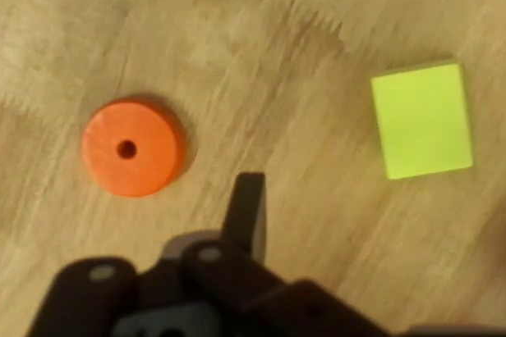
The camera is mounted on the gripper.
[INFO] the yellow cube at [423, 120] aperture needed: 1.1 inches
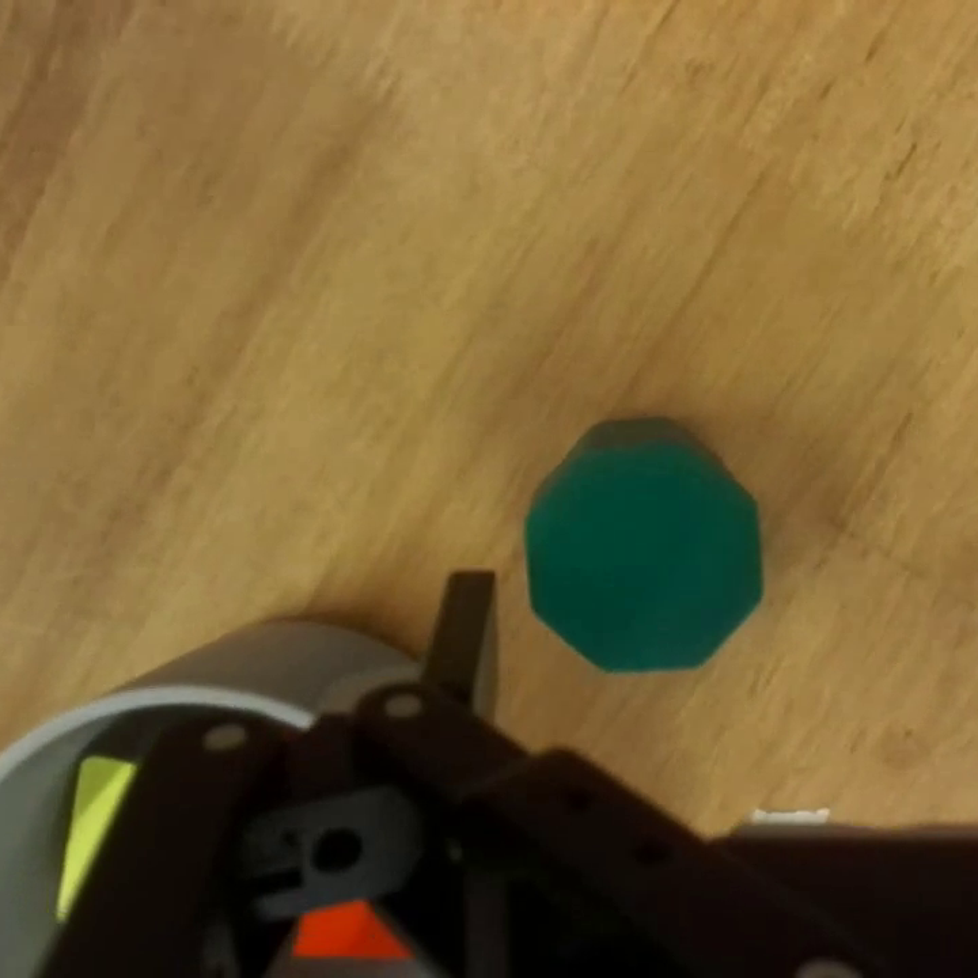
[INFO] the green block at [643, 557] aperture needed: 1.5 inches
